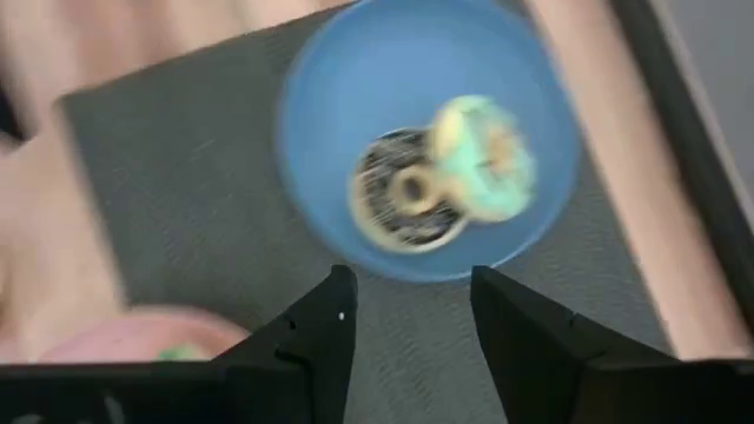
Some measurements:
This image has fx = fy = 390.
**Measured only along the gripper's pointing direction, how far away from the fingertips is the teal iced donut at column 483, row 159? Reply in plain English.**
Along the tool axis, the teal iced donut at column 483, row 159 sits beyond the tool tip by 12.7 cm.

**In the wrist camera image, what side-to-side and up-down translation aligns the tool tip with the teal iced donut at column 483, row 159? Reply in plain English.**
Getting the TCP in line with the teal iced donut at column 483, row 159 takes 5.0 cm right and 0.7 cm up.

**What distance is the dark brown iced donut at column 403, row 204 from the robot's fingertips? Reply in plain English.**
The Euclidean distance from the gripper fingertips to the dark brown iced donut at column 403, row 204 is 13.6 cm.

